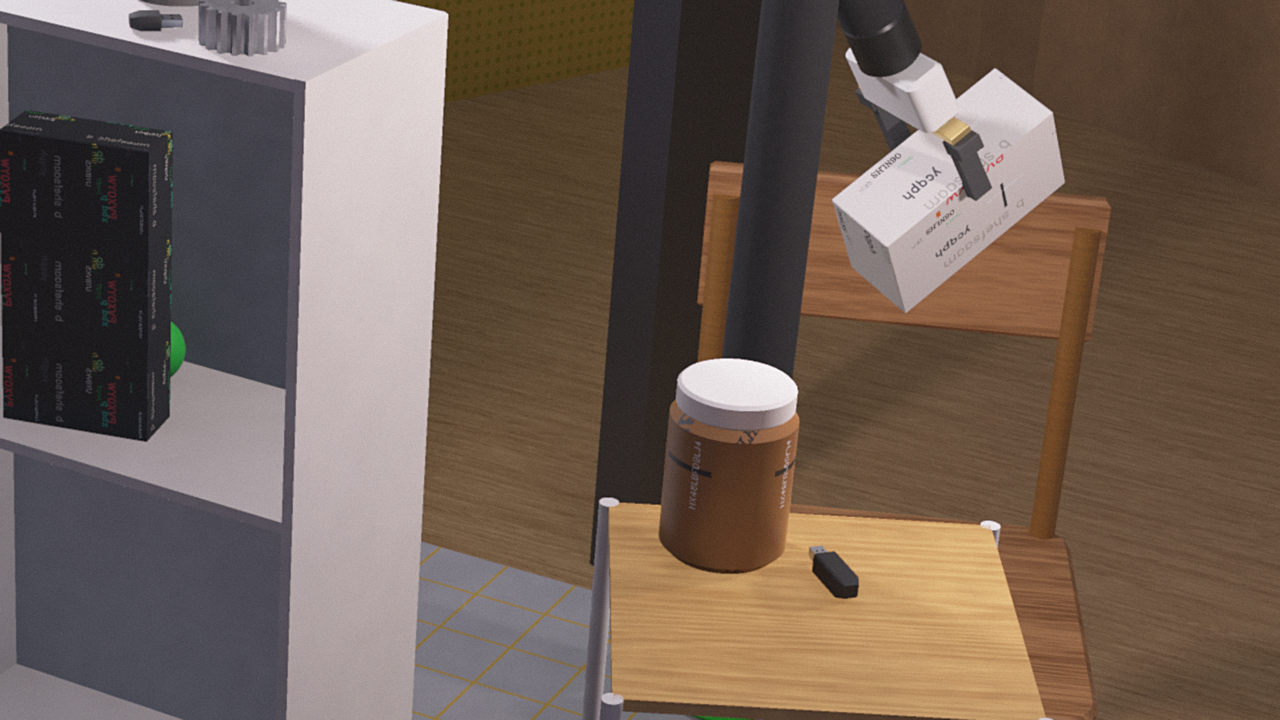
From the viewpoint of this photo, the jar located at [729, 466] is 151 centimetres away.
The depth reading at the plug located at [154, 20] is 155 centimetres.
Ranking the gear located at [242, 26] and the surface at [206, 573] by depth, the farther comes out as the surface at [206, 573].
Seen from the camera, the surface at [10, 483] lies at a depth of 189 centimetres.
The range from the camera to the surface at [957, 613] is 152 centimetres.
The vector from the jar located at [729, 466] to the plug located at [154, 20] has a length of 40 centimetres.
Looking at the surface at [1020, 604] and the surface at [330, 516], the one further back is the surface at [1020, 604].
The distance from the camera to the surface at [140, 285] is 164 centimetres.
